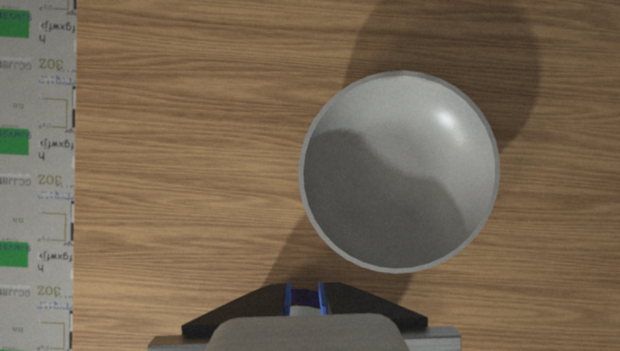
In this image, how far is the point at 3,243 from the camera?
1029mm

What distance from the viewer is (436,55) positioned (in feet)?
0.71

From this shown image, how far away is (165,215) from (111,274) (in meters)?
0.06

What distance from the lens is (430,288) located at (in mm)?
227

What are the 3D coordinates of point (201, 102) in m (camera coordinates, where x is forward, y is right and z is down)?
(0.215, -0.073, -0.050)

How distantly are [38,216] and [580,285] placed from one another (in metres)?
1.33

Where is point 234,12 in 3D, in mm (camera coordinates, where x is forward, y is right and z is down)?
(212, -50, -108)

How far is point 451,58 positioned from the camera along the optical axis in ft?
0.71

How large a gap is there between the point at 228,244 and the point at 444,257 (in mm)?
141

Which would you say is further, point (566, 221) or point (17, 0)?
point (17, 0)

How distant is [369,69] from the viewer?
0.22 m

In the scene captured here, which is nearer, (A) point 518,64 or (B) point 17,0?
(A) point 518,64

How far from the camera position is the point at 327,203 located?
0.21 meters

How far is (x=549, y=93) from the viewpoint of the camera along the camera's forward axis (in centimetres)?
22.0

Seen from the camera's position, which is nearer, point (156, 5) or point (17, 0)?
point (156, 5)

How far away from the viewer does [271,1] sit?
0.21 meters

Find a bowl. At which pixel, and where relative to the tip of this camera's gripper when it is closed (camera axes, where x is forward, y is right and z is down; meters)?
[399, 172], offset (0.068, 0.063, -0.055)

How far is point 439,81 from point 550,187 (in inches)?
4.64
